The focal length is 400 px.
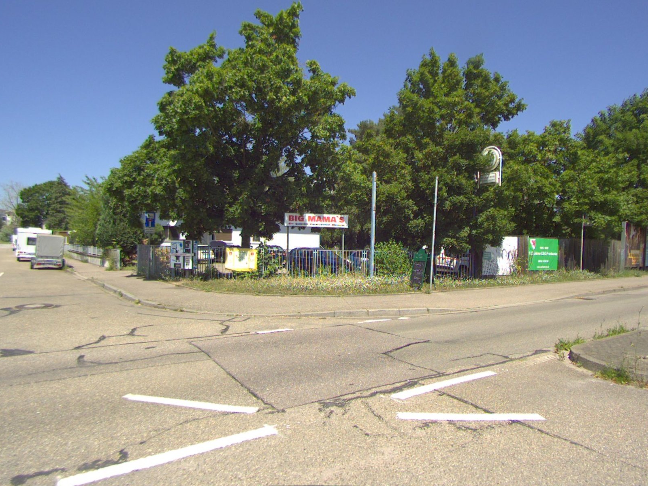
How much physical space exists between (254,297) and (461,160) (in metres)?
9.46

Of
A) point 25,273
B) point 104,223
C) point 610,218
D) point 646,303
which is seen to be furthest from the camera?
point 104,223

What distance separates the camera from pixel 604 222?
66.3ft

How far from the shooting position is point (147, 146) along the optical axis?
15163 millimetres

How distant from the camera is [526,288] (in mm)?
14162

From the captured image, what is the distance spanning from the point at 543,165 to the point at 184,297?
1948cm

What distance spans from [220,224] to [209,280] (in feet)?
7.35

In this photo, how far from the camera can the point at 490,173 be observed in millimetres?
15688

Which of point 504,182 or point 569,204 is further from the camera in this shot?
point 569,204

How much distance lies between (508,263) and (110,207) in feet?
73.5

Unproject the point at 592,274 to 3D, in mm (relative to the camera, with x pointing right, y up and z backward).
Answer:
(13397, -1502, -20202)

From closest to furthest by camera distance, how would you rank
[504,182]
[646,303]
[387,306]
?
1. [387,306]
2. [646,303]
3. [504,182]

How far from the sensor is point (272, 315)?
908 centimetres

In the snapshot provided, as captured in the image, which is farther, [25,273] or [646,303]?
[25,273]

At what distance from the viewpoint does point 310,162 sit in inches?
735

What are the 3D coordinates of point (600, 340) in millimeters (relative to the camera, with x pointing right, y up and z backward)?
(4236, -1438, -6193)

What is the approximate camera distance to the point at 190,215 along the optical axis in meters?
14.9

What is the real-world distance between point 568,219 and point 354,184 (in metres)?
11.6

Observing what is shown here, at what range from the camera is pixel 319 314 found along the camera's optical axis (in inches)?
358

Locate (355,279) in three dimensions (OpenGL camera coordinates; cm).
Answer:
(107, -119, -1348)

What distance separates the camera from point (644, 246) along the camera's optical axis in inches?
1062

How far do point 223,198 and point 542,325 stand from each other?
1091cm
